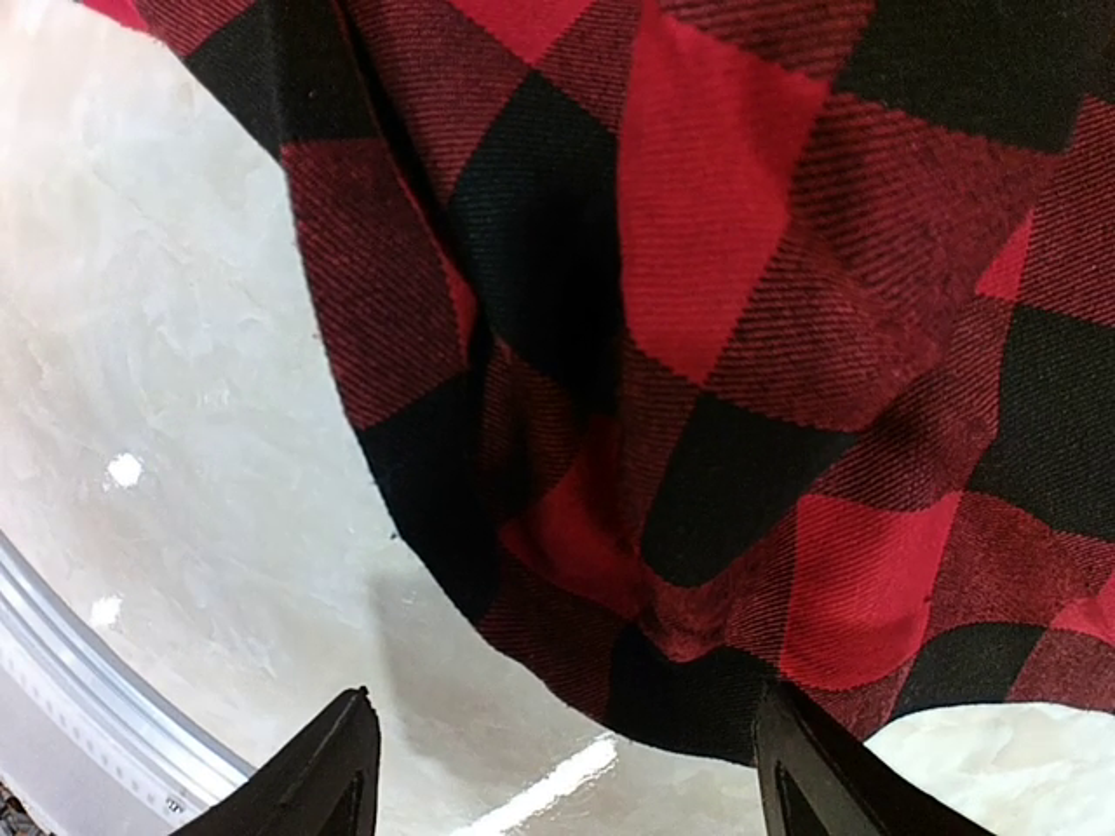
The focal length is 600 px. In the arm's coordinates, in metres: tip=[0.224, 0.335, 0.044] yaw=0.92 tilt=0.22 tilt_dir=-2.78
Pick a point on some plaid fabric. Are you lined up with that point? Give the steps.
Plaid fabric: at (563, 183)
Where the gripper would land: (585, 647)
Offset right in the picture ≈ -0.003 m
Offset up in the picture ≈ 0.086 m
Picture right, in the arm's axes = (cos(yaw), sin(yaw)) = (cos(0.92), sin(0.92)) = (0.606, 0.796)
Picture up, in the arm's axes = (-sin(yaw), cos(yaw)) = (-0.796, 0.606)
Move = offset right × picture right + offset up × picture up = -0.003 × (0.606, 0.796) + 0.086 × (-0.796, 0.606) = (-0.070, 0.050) m
Goal = tip + move = (0.224, 0.335) + (-0.070, 0.050) = (0.154, 0.385) m
Length of the move = √((-0.070)² + 0.050²) = 0.086 m
Lined up (within 0.02 m)? 0.086 ≥ 0.02, so no
